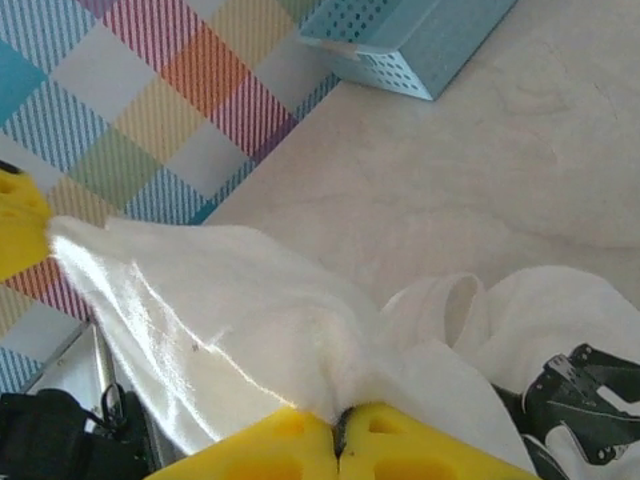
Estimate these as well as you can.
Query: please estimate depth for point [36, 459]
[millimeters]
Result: 431mm
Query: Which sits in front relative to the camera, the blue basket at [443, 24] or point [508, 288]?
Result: point [508, 288]
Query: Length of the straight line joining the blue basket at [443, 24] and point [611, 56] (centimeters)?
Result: 15.6cm
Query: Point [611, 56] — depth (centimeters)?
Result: 44.1cm
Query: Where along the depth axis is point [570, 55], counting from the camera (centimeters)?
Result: 47.1cm
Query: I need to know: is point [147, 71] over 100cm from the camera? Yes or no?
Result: no
